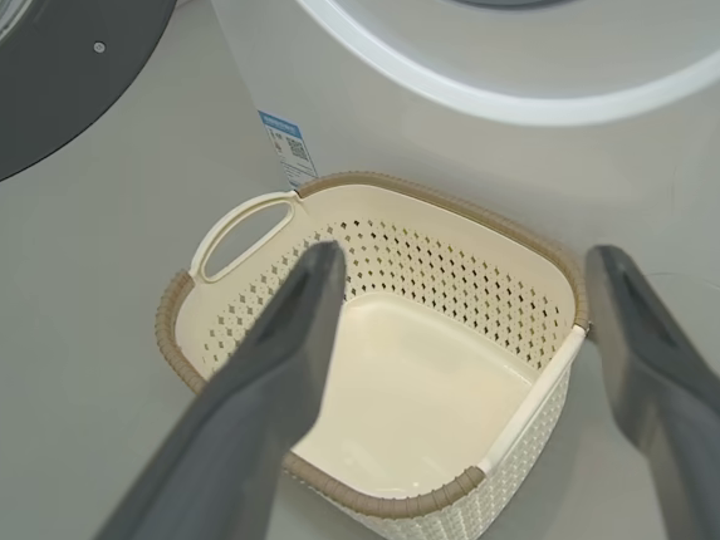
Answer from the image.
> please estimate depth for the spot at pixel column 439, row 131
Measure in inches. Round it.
19 inches
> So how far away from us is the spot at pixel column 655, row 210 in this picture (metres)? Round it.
0.40 metres
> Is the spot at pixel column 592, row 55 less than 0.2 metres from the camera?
no
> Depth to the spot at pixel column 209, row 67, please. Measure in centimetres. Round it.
103 centimetres
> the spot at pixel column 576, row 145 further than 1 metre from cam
no
